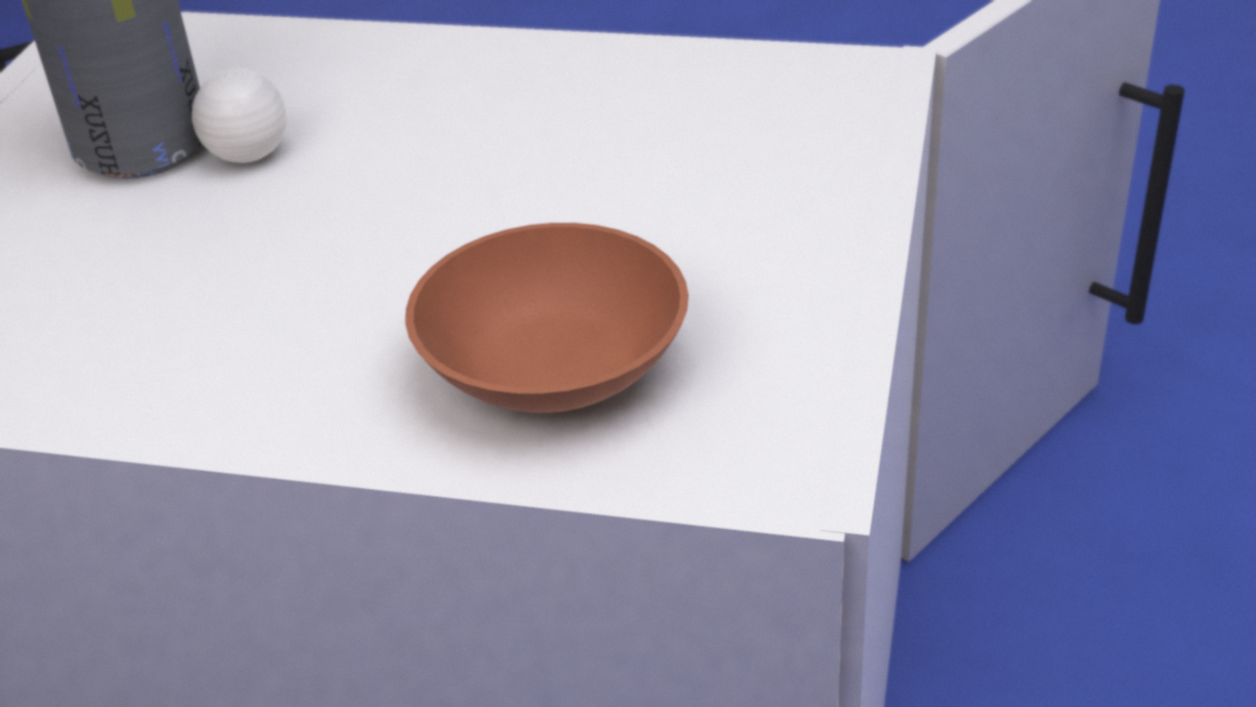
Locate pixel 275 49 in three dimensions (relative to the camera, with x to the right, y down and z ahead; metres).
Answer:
(-0.171, -0.148, 0.777)

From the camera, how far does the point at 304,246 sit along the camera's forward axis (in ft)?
2.109

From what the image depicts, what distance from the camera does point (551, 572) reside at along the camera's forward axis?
53.5 cm

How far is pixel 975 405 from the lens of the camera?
3.024 feet

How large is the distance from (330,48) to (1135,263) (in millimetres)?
483

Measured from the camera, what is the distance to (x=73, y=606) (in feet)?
1.986

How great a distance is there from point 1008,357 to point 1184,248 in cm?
31.8

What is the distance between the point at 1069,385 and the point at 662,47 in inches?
16.10

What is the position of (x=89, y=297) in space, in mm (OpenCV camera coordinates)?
(-210, -22, 624)

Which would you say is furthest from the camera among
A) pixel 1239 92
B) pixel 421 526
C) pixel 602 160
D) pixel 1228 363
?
pixel 1239 92

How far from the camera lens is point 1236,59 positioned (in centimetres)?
138.6

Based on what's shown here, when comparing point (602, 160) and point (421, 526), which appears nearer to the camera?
point (421, 526)

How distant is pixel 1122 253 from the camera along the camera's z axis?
1174 mm

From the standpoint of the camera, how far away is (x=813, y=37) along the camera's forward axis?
57.57 inches

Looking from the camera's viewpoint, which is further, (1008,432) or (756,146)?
(1008,432)

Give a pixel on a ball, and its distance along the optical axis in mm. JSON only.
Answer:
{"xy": [239, 116], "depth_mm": 669}

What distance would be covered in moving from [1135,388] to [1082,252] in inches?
5.94

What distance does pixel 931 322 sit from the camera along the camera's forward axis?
0.836 m
